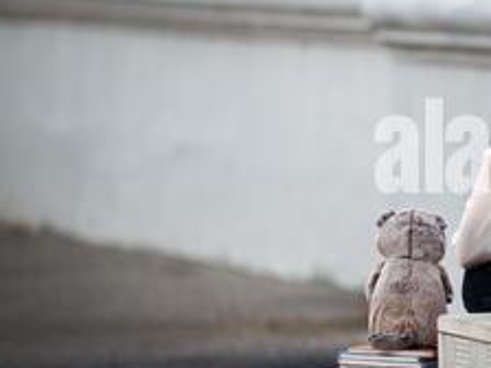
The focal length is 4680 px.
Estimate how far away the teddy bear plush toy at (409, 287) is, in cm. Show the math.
Endpoints: (410, 208), (409, 348)
True size ≈ 36.3 cm
Size in pixels = sqrt((410 - 409)^2 + (348 - 208)^2) = 140 px
Distance = focal length * true size / size in pixels = 4680 * 36.3 / 140 = 1213.5 cm
